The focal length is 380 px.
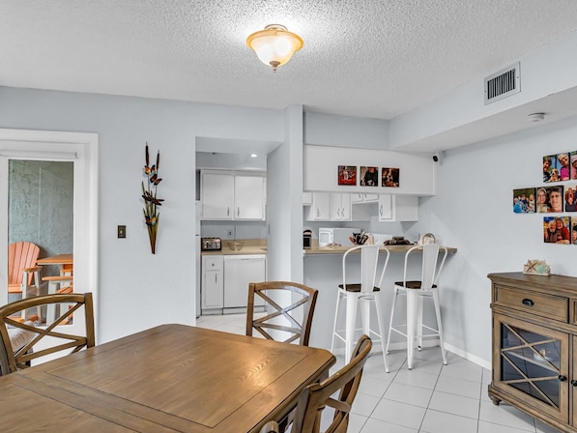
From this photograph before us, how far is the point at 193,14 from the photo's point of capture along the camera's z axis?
1981 mm

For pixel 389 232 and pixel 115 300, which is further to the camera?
pixel 389 232

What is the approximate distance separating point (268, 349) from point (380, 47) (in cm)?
188

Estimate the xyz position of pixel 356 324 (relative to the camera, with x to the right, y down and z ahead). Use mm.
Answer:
(700, 1115, 3958)

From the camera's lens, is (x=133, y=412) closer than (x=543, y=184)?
Yes

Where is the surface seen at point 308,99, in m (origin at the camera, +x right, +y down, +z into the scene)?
(0.18, -1.02, 3.34)

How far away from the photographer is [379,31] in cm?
216

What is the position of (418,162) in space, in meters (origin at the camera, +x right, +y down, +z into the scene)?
(1.40, -0.58, 4.13)

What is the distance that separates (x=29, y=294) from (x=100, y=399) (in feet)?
8.08

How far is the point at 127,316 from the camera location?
10.6 feet

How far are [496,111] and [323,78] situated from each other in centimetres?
123

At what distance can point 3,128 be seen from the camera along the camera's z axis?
9.78 feet

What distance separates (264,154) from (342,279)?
5.98ft

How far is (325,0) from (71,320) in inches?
122

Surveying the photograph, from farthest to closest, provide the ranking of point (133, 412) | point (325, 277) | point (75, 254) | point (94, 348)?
1. point (325, 277)
2. point (75, 254)
3. point (94, 348)
4. point (133, 412)

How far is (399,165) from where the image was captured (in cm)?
405

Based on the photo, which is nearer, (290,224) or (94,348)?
(94,348)

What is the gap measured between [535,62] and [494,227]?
5.05ft

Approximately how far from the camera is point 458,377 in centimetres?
330

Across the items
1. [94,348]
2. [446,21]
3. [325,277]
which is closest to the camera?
[94,348]

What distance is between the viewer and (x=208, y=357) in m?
1.62

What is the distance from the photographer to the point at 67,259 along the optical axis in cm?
318

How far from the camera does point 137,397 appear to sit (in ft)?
4.06
